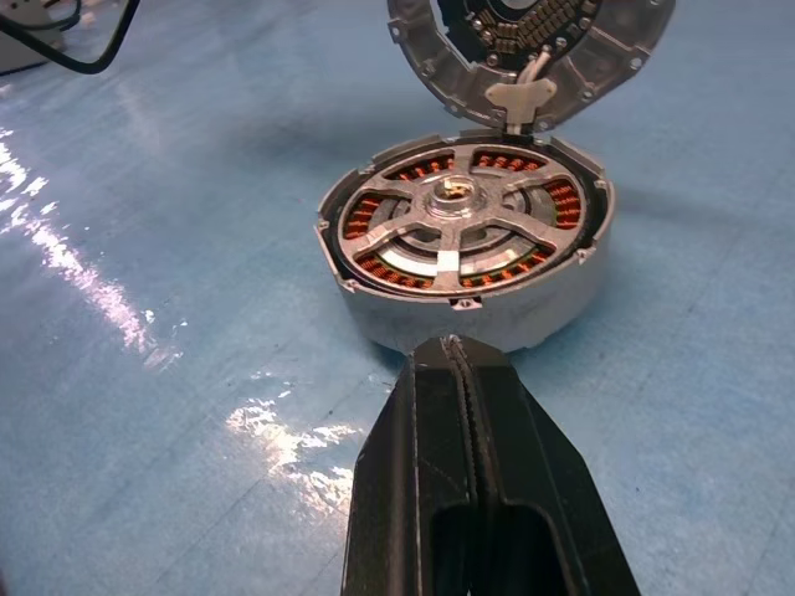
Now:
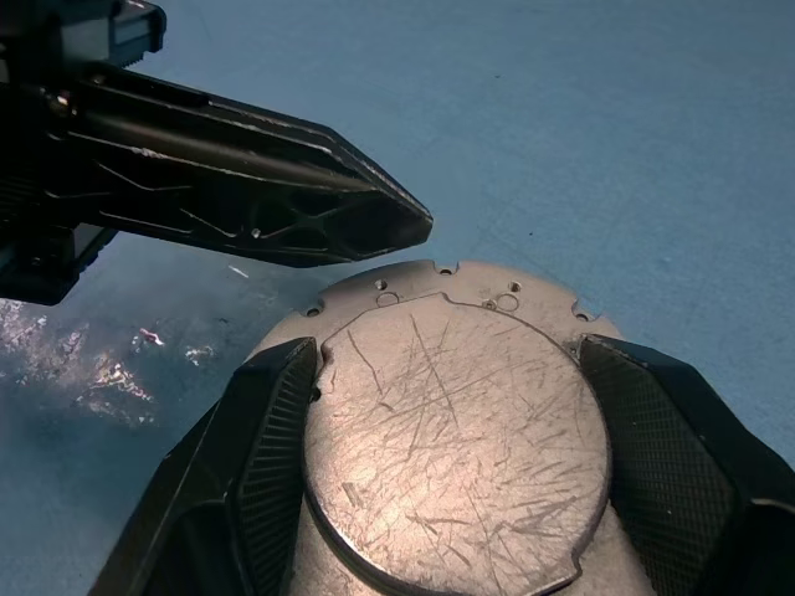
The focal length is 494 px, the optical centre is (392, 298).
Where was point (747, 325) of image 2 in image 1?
[730, 164]
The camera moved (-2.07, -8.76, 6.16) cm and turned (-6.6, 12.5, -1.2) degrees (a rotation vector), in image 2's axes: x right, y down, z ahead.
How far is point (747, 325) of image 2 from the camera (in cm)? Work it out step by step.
Same point in image 1: (730, 164)
Lens distortion: small
Without the rotation = (730, 164) rotated by (6.6, -12.5, 1.2) degrees = (602, 125)
Disparity in y = 125 - 325 = -200 px
Pixels from centre = 125 - 298 = -173 px
Depth = (focal length * move down - pixels from centre * move ahead) / disparity = (494 * (-8.76) - (-173) * 6.16) / (-200) = (-4327.44 - (-1065.68)) / (-200) = -3261.76 / (-200) = 16.3 cm
